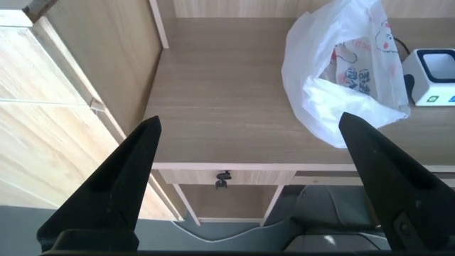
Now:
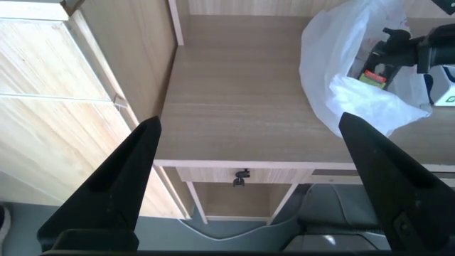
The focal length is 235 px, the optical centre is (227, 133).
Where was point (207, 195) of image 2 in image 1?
[199, 197]
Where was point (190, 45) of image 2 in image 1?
[175, 48]
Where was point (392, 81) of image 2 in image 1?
[374, 82]
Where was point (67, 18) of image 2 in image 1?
[31, 25]
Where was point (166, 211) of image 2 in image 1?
[158, 213]
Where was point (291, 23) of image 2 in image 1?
[277, 24]
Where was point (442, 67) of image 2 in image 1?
[422, 66]
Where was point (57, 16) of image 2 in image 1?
[22, 22]
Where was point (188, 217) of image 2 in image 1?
[181, 219]
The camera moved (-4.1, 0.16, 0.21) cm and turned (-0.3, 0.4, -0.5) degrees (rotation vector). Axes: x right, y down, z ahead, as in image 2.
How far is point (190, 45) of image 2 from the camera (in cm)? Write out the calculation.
Match in image 1: (175, 48)
Lens distortion: small
Corrected for the turn = (175, 48) rotated by (0.3, -0.4, 0.5) degrees = (174, 46)
Shift in x = 174 - 190 = -16 px
Pixels from centre = 174 - 227 = -53 px
Depth = (focal length * move right - pixels from centre * move ahead) / shift = (235 * (-4.1) - (-53) * 0.21) / (-16) = (-963.5 - (-11.13)) / (-16) = -952.37 / (-16) = 59.5 cm
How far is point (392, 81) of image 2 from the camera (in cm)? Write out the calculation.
Match in image 1: (374, 82)
Lens distortion: small
Corrected for the turn = (374, 82) rotated by (0.3, -0.4, 0.5) degrees = (372, 82)
Shift in x = 372 - 392 = -20 px
Pixels from centre = 372 - 227 = 145 px
Depth = (focal length * move right - pixels from centre * move ahead) / shift = (235 * (-4.1) - 145 * 0.21) / (-20) = (-963.5 - 30.45) / (-20) = -993.95 / (-20) = 49.7 cm
